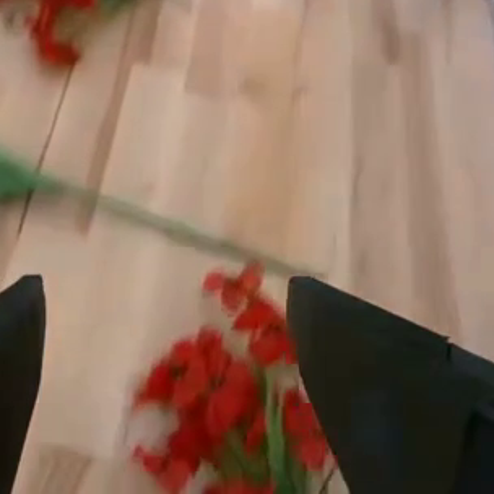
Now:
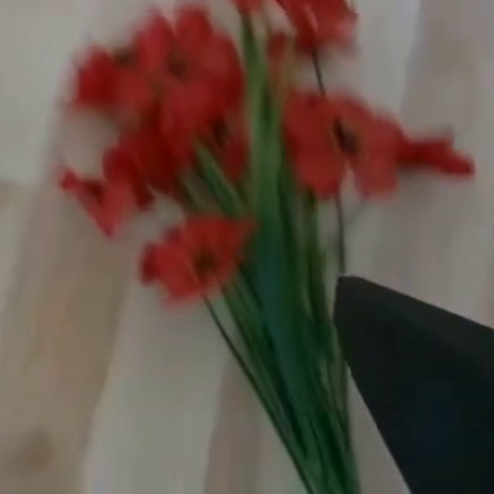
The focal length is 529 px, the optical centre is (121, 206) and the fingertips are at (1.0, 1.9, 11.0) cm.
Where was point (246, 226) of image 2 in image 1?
[267, 488]
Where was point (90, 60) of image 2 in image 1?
[152, 372]
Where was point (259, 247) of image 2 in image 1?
out of view
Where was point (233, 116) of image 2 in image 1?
[250, 413]
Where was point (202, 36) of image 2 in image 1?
[222, 356]
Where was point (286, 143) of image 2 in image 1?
[286, 434]
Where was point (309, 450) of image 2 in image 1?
out of view
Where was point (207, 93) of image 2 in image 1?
[234, 400]
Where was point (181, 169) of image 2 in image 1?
[215, 447]
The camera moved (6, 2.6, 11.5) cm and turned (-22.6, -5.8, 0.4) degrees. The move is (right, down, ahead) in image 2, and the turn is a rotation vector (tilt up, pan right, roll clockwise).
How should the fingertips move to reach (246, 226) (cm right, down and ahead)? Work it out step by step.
In image 1: (267, 488)
Lens distortion: small
Corrected for the turn = (267, 488) rotated by (22.6, 5.8, -0.4) degrees = (307, 260)
Disparity in x = 307 − 246 = 61 px
Pixels from centre = 307 − 121 = 186 px
Depth = (focal length × move right − pixels from centre × move ahead) / disparity = (529 × 6 − 186 × 11.5) / 61 = (3174 − 2139) / 61 = 1035 / 61 = 17.0 cm
Right of the camera = (x − centre x) × depth / focal length = (246 − 121) × 17.0 / 529 = 4.0 cm
Down from the camera = (y − centre y) × depth / focal length = (226 − 206) × 17.0 / 529 = 0.6 cm
Offset = (right, down, depth) − fingertips = (4.0, 0.6, 17.0) − (1.0, 1.9, 11.0) = (3.0, -1.3, 6.0) cm
If I closed now, would that point be between the fingertips? no
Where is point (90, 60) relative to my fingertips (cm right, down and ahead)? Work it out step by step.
In image 1: (152, 372)
Lens distortion: small
Corrected for the turn = (152, 372) rotated by (22.6, 5.8, -0.4) degrees = (205, 158)
Disparity in x = 205 − 90 = 115 px
Pixels from centre = 205 − 121 = 84 px
Depth = (focal length × move right − pixels from centre × move ahead) / disparity = (529 × 6 − 84 × 11.5) / 115 = (3174 − 966) / 115 = 2208 / 115 = 19.2 cm
Right of the camera = (x − centre x) × depth / focal length = (90 − 121) × 19.2 / 529 = -1.1 cm
Down from the camera = (y − centre y) × depth / focal length = (60 − 206) × 19.2 / 529 = -5.3 cm
Offset = (right, down, depth) − fingertips = (-1.1, -5.3, 19.2) − (1.0, 1.9, 11.0) = (-2.1, -7.2, 8.2) cm
If I closed now, would that point be between the fingertips? no
